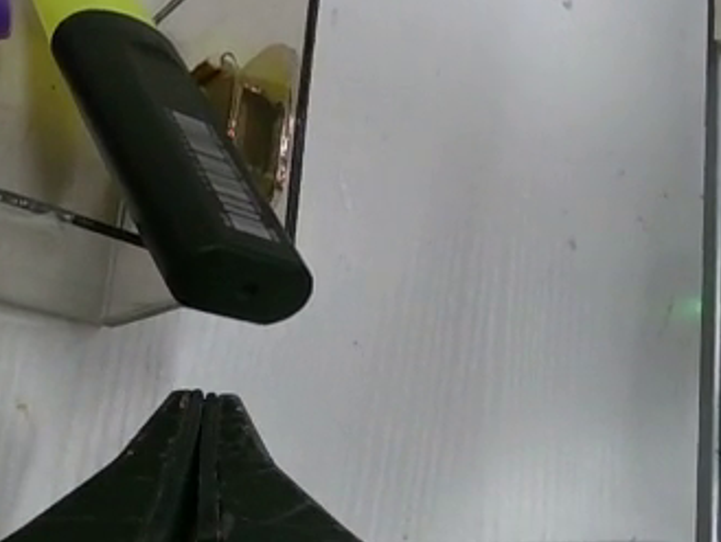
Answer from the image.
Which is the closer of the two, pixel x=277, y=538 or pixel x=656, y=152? That's pixel x=277, y=538.
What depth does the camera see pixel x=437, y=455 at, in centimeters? 24.0cm, roughly.
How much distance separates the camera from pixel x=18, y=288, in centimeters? Estimated at 17.3cm.
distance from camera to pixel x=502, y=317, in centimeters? It's roughly 26.8cm from the lens.
